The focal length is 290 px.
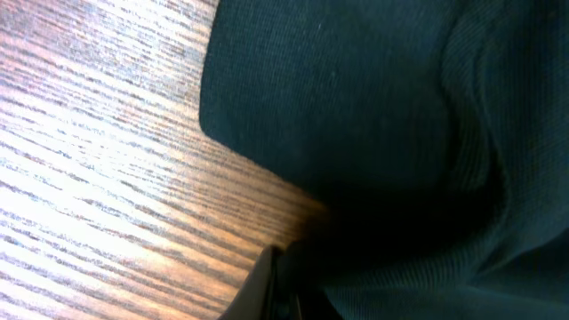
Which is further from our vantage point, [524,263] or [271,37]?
[524,263]

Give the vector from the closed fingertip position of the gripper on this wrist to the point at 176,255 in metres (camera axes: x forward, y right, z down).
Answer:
(0.002, -0.036, -0.002)

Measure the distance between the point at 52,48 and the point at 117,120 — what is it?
24 mm

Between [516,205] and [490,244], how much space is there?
15 millimetres

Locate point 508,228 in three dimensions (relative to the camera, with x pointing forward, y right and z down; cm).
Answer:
(8.8, 6.9, 2.1)

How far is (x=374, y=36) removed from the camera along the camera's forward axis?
0.078 m

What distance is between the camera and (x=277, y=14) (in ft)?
0.247

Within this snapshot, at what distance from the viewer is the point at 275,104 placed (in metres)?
0.082

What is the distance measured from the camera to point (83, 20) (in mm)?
75

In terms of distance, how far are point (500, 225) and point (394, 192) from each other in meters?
0.033

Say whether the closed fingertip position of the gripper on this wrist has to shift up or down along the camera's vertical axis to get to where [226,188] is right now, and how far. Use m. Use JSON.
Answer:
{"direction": "up", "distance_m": 0.025}

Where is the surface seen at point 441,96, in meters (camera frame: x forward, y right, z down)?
(0.082, 0.045, -0.019)

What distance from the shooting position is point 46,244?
0.091m

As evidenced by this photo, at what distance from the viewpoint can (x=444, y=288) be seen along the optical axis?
9.7 cm

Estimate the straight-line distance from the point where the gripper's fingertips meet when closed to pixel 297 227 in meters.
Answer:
0.013

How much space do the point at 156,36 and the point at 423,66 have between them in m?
0.074

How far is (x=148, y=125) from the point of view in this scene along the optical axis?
84 mm

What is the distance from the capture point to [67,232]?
0.297ft

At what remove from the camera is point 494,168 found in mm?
84

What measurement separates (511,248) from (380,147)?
5.6 cm

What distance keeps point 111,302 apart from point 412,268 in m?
0.102

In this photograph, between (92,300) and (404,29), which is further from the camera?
(92,300)

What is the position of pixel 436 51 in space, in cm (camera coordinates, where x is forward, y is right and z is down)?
(7.9, 4.2, -3.0)

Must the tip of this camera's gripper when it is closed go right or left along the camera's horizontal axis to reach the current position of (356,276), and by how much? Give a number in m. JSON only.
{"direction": "right", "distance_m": 0.024}
